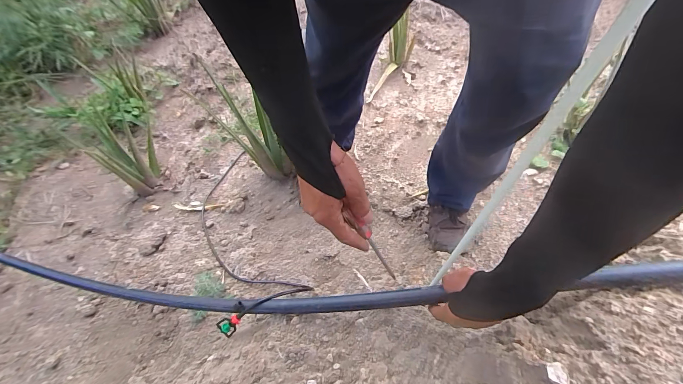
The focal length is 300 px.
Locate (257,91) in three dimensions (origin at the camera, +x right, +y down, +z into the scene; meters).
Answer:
(-0.086, -0.103, 0.314)

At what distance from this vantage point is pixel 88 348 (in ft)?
2.339

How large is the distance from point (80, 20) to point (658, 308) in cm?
223.1

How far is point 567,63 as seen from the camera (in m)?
0.381

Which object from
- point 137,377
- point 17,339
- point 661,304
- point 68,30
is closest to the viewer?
point 661,304

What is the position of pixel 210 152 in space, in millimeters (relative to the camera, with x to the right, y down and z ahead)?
(-483, -145, 1116)

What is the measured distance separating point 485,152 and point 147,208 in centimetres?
103.7

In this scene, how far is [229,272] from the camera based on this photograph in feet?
2.587

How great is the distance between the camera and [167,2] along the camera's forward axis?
1.702m

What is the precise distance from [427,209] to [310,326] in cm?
50.7

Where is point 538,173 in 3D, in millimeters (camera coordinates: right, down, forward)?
(605, -57, 932)

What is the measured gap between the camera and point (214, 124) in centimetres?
122.6

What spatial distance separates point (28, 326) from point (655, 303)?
1256 millimetres

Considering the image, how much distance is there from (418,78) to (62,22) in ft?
5.207

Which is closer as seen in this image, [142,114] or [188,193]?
[188,193]

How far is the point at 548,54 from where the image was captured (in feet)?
1.209

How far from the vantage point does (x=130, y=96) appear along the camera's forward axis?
123.7 centimetres

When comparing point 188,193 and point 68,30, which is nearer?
point 188,193

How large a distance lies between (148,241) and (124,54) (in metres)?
1.002

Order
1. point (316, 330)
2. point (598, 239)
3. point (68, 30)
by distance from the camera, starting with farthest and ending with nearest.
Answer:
1. point (68, 30)
2. point (316, 330)
3. point (598, 239)

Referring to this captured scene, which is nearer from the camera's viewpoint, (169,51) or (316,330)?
(316,330)

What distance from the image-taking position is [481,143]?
0.514 meters

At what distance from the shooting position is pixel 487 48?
40.2 centimetres
